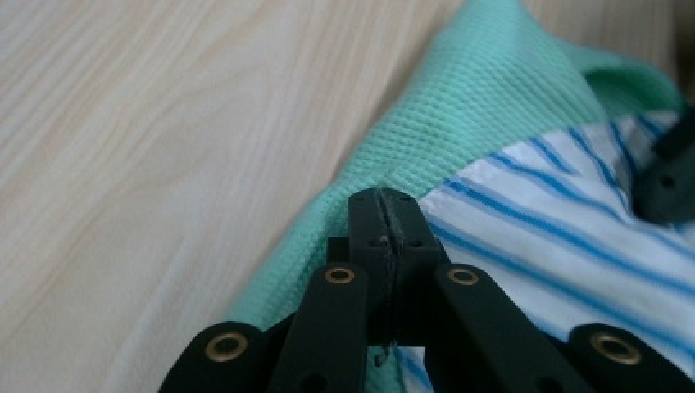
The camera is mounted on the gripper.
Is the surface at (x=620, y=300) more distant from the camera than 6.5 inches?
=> No
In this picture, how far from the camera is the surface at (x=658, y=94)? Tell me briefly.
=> The depth of the surface at (x=658, y=94) is 5.0 inches.
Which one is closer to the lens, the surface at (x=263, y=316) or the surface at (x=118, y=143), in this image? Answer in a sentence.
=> Between the surface at (x=118, y=143) and the surface at (x=263, y=316), the nearer to the camera turns out to be the surface at (x=263, y=316).
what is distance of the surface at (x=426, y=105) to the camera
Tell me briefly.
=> The surface at (x=426, y=105) sits 4.0 inches from the camera.
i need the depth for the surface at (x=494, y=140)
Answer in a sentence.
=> Measured from the camera, the surface at (x=494, y=140) is 4.0 inches away.
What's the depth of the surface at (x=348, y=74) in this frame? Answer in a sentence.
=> The photo places the surface at (x=348, y=74) at a depth of 5.6 inches.
